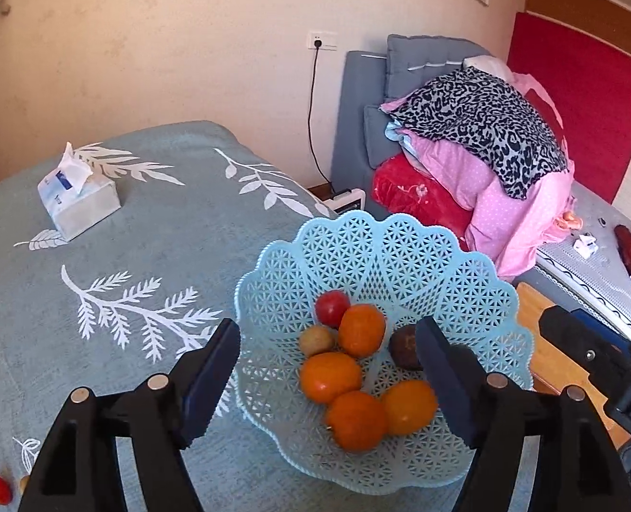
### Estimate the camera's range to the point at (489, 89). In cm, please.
111.9 cm or so.

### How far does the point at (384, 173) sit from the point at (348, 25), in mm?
Best guess: 818 mm.

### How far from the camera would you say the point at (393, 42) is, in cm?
Roughly 113.3 cm.

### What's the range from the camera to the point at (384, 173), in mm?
1404 mm or so.

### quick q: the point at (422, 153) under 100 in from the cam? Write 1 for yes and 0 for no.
1

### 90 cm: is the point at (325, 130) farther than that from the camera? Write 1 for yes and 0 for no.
1

